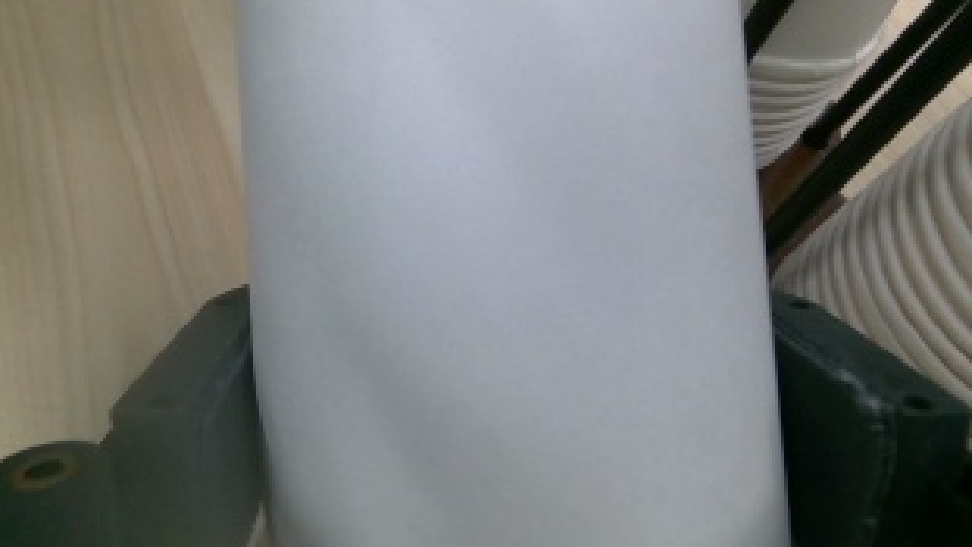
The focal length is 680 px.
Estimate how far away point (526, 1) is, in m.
0.060
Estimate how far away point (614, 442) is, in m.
0.064
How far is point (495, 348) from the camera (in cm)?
6.2
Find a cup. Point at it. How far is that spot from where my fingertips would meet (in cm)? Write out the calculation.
Where the fingertips would meet: pixel (496, 322), depth ≈ 11.2 cm
Cup: pixel (507, 286), depth ≈ 6.2 cm
Ahead = object depth − fingertip depth = 6.2 − 11.2 = -5.0 cm
Right of the fingertips ≈ -0.3 cm
Down from the fingertips ≈ -0.6 cm
Distance = √(ahead² + right² + down²) = √((-5.0)² + (-0.3)² + (-0.6)²) = 5.0 cm
